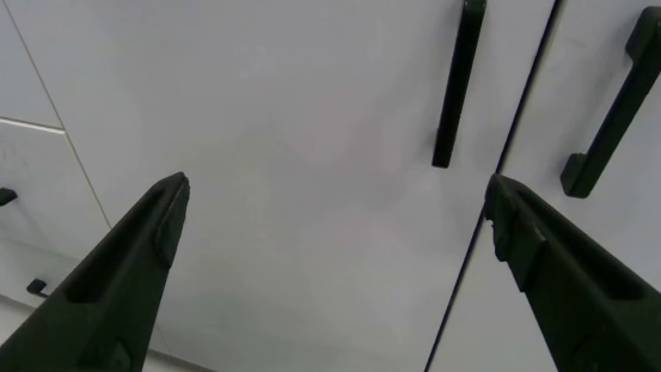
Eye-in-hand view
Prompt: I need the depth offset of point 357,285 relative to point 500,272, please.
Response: Roughly 6.1 cm.

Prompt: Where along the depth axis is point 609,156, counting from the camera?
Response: Roughly 23.1 cm.

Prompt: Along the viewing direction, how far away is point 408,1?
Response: Roughly 22.4 cm.

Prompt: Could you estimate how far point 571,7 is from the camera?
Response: Roughly 20.9 cm.

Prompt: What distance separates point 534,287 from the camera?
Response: Roughly 10.3 cm.

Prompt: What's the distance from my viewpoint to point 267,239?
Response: Roughly 39.1 cm.

